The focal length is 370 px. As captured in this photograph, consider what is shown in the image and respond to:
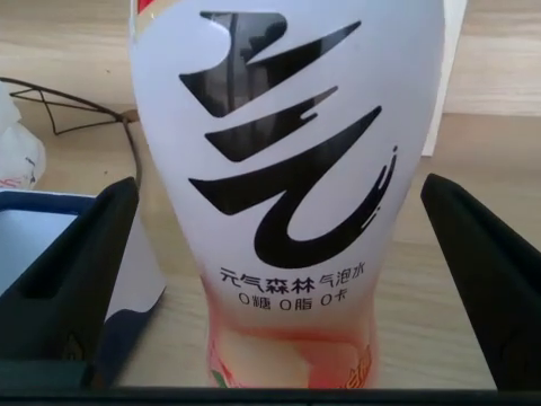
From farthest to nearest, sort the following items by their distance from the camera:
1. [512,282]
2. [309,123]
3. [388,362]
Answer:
1. [388,362]
2. [512,282]
3. [309,123]

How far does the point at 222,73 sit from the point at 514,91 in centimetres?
41.6

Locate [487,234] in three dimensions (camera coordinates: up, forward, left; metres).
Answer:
(-0.008, 0.095, -0.054)

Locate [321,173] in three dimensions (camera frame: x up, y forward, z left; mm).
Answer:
(5, 66, -9)

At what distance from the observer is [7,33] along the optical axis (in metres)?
0.49

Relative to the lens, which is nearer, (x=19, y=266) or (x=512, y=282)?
(x=512, y=282)

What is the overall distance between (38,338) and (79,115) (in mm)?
499

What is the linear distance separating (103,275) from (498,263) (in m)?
0.09

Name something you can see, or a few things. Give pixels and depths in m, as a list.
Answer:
- bottle (284, 169): 0.065 m

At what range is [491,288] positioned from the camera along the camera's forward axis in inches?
3.48

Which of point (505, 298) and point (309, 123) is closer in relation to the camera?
point (309, 123)

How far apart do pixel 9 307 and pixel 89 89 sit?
20.67 inches

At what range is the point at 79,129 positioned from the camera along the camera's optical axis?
1.506ft

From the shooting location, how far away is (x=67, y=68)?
1.660 feet

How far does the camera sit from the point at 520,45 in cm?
35.4

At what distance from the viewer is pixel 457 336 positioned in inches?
7.73

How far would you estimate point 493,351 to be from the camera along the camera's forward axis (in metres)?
0.09

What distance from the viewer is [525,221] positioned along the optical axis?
266 millimetres
